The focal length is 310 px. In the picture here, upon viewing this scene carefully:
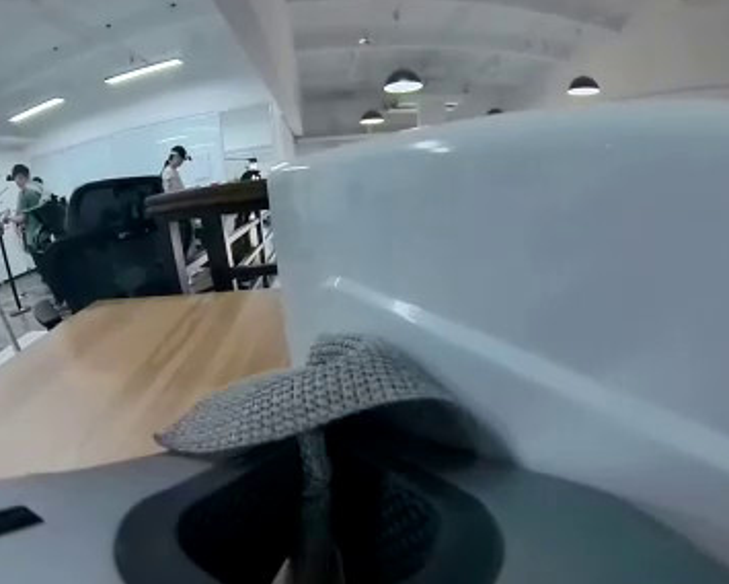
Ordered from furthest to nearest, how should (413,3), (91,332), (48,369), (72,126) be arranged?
(72,126) > (413,3) > (91,332) > (48,369)

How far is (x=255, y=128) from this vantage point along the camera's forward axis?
15.407 feet

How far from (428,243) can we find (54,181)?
7607mm

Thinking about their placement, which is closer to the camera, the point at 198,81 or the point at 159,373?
the point at 159,373

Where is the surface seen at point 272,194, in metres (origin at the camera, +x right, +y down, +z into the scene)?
(-0.045, -0.048, 0.143)

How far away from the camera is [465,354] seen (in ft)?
0.272

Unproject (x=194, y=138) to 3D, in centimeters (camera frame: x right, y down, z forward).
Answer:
(-291.5, -266.6, 455.4)

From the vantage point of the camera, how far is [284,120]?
4930 millimetres

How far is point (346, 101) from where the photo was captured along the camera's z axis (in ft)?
17.707

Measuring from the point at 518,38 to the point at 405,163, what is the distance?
646.9 centimetres

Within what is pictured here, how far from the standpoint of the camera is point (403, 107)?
220.15 inches

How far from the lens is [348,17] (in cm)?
359.9

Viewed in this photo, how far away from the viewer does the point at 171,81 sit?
4016 mm

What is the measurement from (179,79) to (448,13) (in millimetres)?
4443

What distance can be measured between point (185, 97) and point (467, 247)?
19.994ft

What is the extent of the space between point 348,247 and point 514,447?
3.22 inches

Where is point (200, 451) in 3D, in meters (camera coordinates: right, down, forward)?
(-0.044, 0.045, 0.074)

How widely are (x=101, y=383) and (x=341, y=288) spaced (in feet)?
1.605

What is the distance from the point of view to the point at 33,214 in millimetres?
1021

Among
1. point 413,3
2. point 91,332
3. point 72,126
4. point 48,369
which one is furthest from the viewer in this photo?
point 72,126

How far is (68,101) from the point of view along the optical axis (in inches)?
142.07

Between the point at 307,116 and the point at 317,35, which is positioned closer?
the point at 317,35
